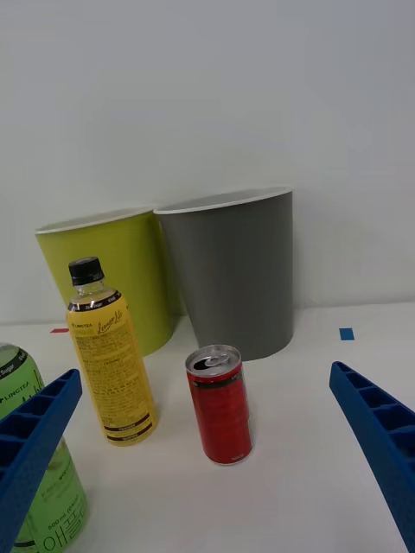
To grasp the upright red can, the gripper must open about 2 inches.
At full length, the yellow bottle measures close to 8 inches.
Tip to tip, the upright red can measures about 4 inches.
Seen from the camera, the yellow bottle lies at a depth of 13 inches.
